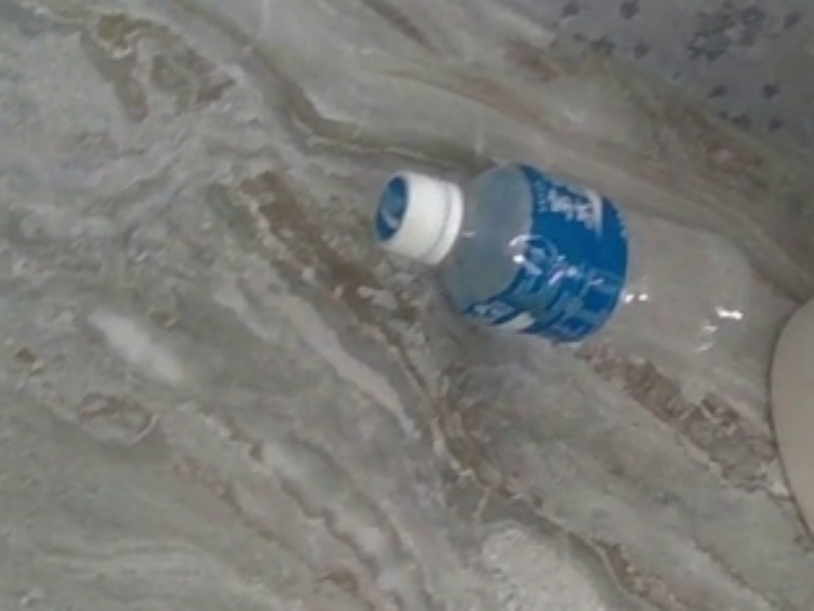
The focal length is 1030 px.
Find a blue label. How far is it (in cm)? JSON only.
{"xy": [562, 293], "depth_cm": 38.5}
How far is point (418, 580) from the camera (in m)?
0.35
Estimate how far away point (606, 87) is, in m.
0.55
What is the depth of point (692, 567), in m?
0.43
